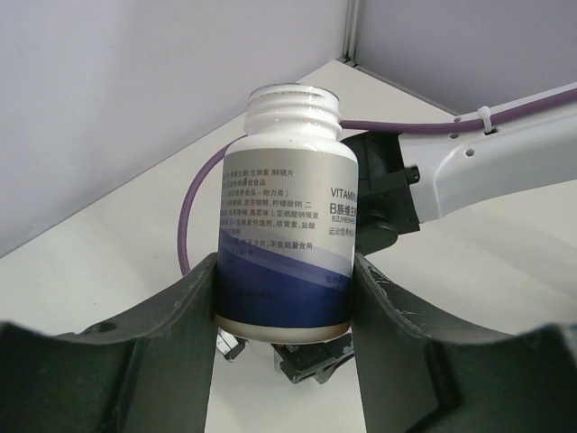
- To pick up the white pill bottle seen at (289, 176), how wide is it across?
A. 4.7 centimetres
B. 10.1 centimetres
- A.
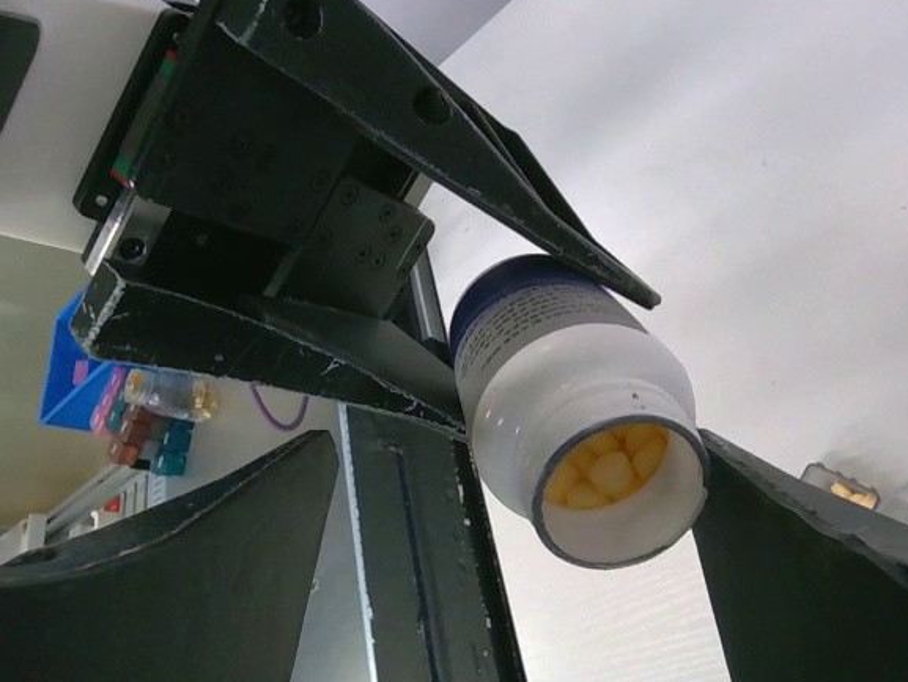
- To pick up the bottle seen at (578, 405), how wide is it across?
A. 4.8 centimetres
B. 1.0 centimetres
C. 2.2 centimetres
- A.
